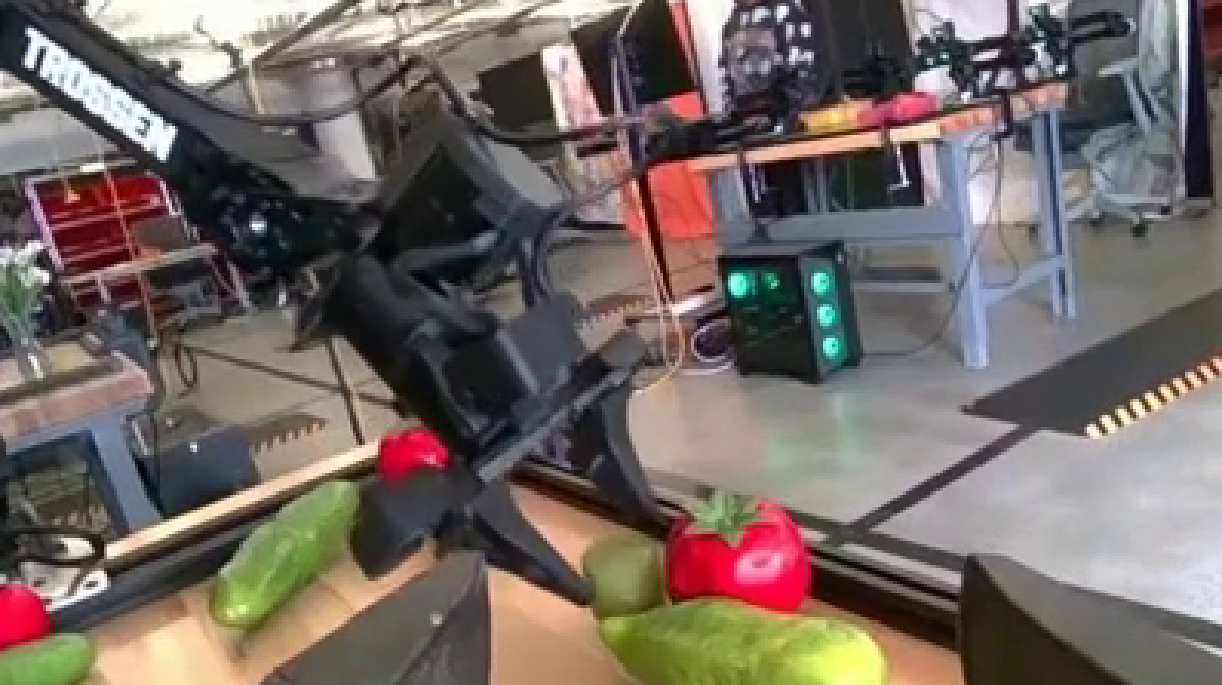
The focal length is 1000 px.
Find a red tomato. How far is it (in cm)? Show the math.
Position in the image: (738, 548)
Edge pixels: (667, 543), (808, 559)
Size in pixels = sqrt((808 - 667)^2 + (559 - 543)^2) = 142 px
Actual size ≈ 6.4 cm
Depth = focal length * actual size / size in pixels = 1000 * 6.4 / 142 = 45.1 cm
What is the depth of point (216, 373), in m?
4.583
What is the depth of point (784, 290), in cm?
370.1
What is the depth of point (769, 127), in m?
3.887
